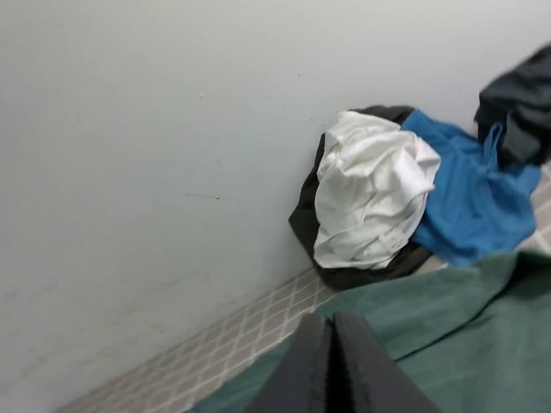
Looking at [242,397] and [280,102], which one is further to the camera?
[280,102]

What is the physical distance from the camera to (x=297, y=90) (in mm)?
744

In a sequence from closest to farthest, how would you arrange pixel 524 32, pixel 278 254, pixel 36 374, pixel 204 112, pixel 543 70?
pixel 543 70, pixel 524 32, pixel 204 112, pixel 278 254, pixel 36 374

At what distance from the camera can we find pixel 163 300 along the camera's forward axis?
0.94 m

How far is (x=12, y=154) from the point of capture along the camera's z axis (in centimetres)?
82.4

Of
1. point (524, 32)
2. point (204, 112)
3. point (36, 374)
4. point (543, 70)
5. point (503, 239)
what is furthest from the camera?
point (36, 374)

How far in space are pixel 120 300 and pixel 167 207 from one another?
0.705 feet

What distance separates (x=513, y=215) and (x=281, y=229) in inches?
15.15

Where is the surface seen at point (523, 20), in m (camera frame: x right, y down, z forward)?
(0.321, -0.242, 0.660)

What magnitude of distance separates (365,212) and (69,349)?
67.8 centimetres

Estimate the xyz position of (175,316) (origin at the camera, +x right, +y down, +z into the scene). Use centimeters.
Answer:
(-17.8, 19.7, 94.3)

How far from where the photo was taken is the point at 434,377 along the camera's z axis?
1.442 ft

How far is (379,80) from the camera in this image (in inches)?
28.35

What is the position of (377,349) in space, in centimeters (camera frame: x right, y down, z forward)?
(1.9, 2.6, 9.4)

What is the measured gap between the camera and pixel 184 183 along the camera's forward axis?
2.732 ft

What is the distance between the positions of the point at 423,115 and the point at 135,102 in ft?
1.34

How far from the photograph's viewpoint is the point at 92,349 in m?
1.00

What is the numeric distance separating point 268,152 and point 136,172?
0.694ft

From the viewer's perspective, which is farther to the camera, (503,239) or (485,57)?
(485,57)

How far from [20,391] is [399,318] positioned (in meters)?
0.88

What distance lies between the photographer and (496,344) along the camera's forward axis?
41.4 cm

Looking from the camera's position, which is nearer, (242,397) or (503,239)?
(503,239)

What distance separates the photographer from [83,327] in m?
0.99
